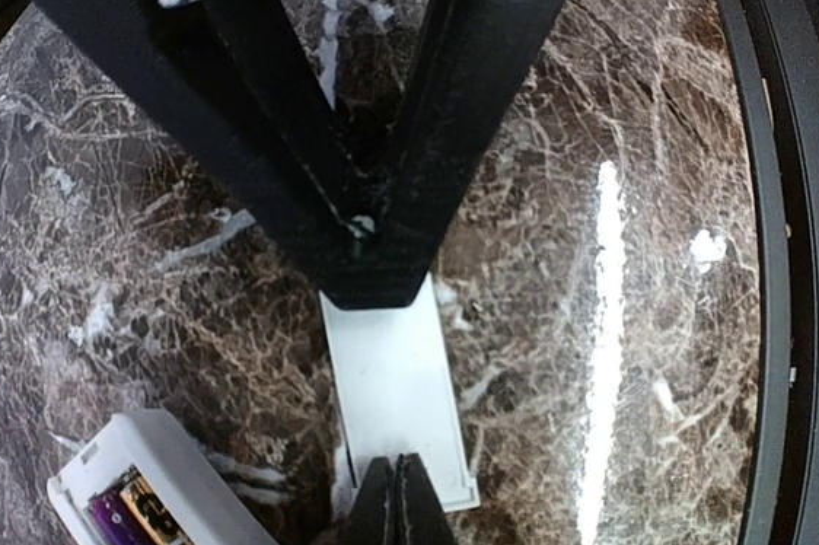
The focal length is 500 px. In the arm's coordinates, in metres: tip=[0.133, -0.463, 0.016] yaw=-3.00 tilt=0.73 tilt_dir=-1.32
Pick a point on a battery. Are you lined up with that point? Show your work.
Battery: pixel (137, 493)
Where the gripper would land if lowered vertically: (400, 469)
Error right in the image ≈ -0.053 m
Error up in the image ≈ -0.007 m
Image right, in the arm's axes = (cos(yaw), sin(yaw)) = (cos(-3.00), sin(-3.00)) = (-0.990, -0.141)
Image up, in the arm's axes = (-sin(yaw), cos(yaw)) = (0.141, -0.990)
Move = error right · image right + error up · image up = -0.053 · (-0.990, -0.141) + (-0.007) · (0.141, -0.990) = (0.051, 0.014) m
New position = tip + move = (0.133, -0.463) + (0.051, 0.014) = (0.184, -0.449) m
Length of the move = √(0.051² + 0.014²) = 0.053 m
Lined up (within 0.02 m)? 0.053 ≥ 0.02, so no
